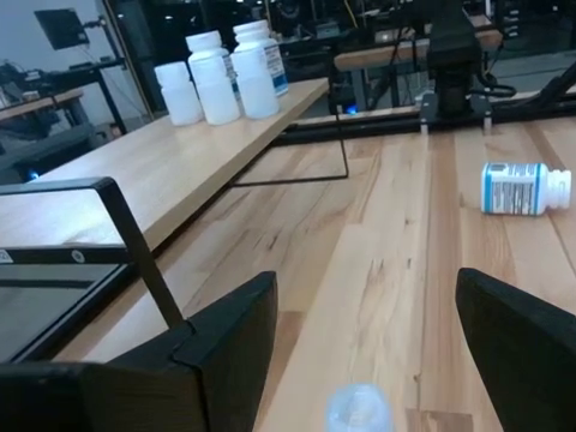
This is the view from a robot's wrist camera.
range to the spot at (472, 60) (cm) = 60.6
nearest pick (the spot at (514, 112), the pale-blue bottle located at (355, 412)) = pale-blue bottle located at (355, 412)
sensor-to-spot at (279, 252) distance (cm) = 44.3
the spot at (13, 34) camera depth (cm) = 330.1
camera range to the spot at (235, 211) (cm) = 57.0
